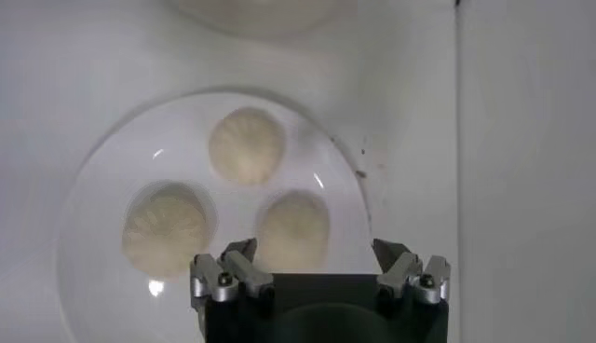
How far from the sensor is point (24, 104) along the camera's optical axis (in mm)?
309

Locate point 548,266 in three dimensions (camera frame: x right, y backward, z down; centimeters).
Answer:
(25.4, -31.1, 9.6)

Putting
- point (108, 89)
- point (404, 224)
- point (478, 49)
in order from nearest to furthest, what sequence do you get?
point (108, 89) < point (404, 224) < point (478, 49)

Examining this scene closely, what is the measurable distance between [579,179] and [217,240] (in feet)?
1.210

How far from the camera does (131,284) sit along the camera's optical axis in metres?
0.304

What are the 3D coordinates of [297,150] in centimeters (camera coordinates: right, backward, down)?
(-0.5, -35.6, -2.6)

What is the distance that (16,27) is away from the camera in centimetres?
31.7

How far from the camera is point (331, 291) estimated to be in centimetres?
15.0

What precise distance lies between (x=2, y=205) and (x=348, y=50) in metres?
0.421

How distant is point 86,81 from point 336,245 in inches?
13.09

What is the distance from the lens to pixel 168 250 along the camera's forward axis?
27.7cm

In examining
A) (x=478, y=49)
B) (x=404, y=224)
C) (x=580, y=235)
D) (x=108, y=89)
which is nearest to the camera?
(x=580, y=235)

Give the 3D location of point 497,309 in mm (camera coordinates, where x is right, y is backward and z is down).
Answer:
(235, -361, 164)

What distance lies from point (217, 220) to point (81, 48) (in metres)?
0.239

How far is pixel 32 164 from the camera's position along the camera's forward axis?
0.303m

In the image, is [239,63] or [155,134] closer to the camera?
[155,134]

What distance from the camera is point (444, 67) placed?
44.9 cm

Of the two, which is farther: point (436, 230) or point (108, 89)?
point (436, 230)

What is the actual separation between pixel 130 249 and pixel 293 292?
0.648 ft

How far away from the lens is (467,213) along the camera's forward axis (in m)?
0.419

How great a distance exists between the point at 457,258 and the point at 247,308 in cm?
36.6

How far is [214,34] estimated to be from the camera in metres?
0.368

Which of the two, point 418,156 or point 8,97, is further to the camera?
point 418,156
